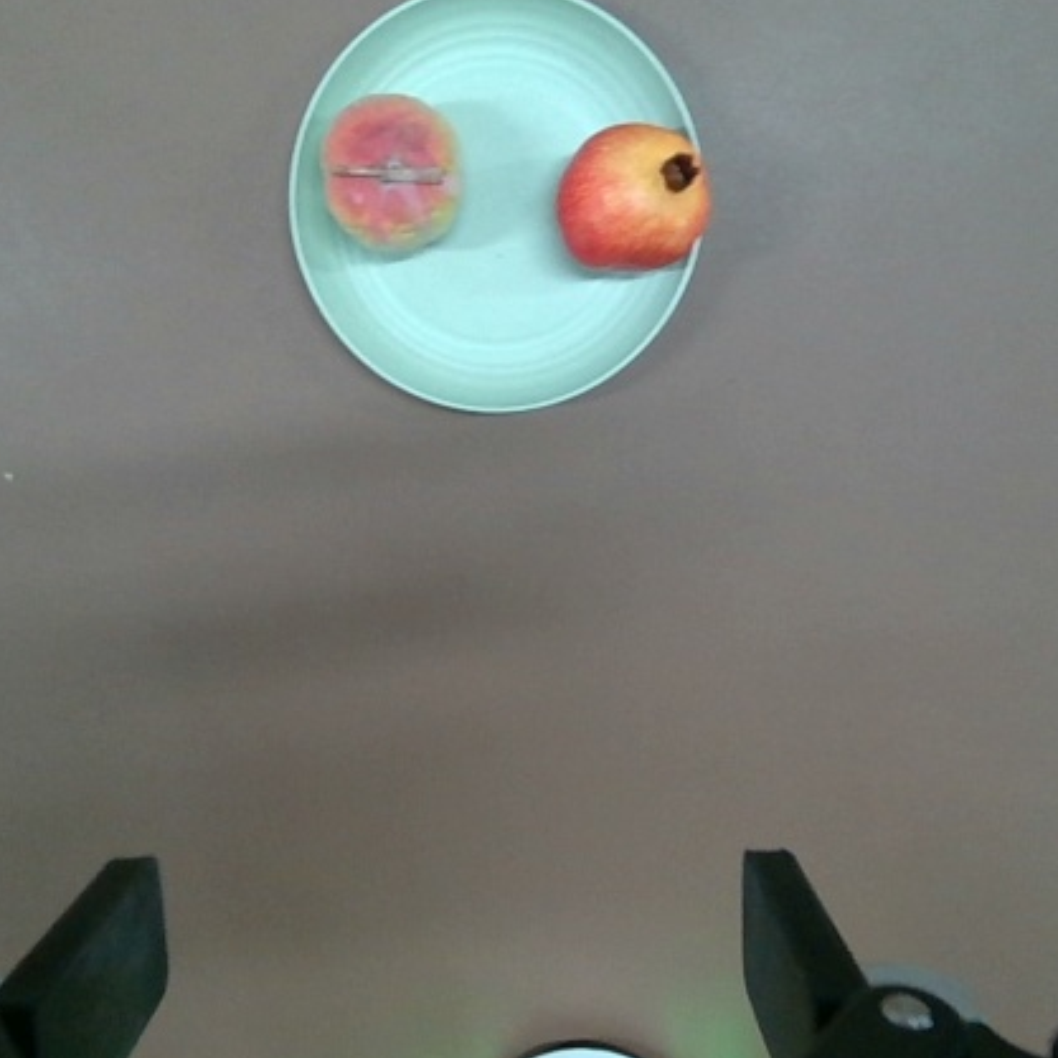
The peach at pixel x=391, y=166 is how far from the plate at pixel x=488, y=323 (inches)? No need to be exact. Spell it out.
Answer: Four inches
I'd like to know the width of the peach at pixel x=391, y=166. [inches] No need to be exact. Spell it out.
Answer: Three inches
